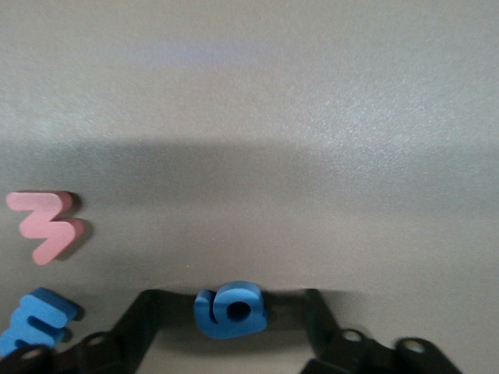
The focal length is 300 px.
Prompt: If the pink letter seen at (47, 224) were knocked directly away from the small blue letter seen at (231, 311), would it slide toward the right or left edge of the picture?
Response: Left.

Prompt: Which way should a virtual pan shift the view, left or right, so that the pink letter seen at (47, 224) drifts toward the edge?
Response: Right.

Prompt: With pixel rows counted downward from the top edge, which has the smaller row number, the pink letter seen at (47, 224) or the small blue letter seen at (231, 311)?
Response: The pink letter.

